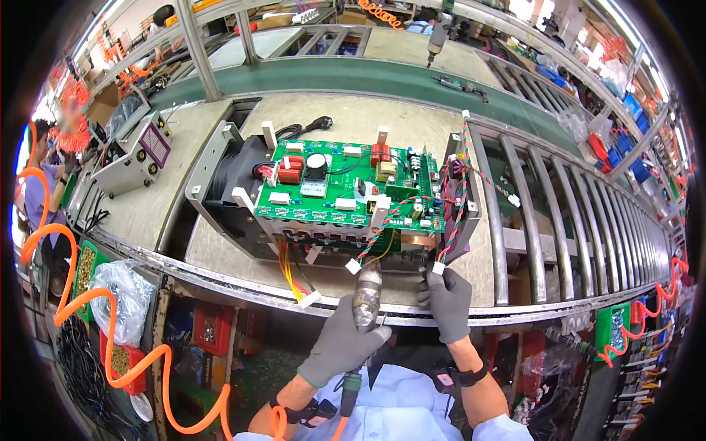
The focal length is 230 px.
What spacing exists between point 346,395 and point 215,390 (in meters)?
0.737

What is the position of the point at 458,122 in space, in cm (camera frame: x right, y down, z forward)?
(32.0, -33.1, 62.5)

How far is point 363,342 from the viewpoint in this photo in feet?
0.896

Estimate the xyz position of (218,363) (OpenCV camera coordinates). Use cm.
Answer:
(-54.4, 53.2, 62.2)

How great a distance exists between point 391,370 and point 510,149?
2.582 ft

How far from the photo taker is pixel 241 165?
26.6 centimetres

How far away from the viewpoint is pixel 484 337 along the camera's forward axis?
106.2 centimetres

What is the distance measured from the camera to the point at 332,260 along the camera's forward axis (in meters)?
0.401

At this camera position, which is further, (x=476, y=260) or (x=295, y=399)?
(x=476, y=260)

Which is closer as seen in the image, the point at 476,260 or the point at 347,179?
the point at 347,179

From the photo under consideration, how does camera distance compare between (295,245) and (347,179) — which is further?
(295,245)

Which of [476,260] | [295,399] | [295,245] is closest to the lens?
[295,399]

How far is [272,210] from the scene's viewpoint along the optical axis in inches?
10.20

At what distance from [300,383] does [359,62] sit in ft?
3.272

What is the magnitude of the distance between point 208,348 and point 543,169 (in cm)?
139.7

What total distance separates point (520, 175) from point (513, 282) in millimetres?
684

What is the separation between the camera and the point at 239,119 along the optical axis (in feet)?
2.636

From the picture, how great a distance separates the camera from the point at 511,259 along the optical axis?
964 mm

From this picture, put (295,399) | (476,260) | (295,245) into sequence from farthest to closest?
(476,260) > (295,245) > (295,399)

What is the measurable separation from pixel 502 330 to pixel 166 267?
4.433 ft

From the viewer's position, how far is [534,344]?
2.110ft

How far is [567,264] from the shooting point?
46.7cm

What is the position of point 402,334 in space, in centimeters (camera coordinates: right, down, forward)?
(14.7, 37.3, 69.5)
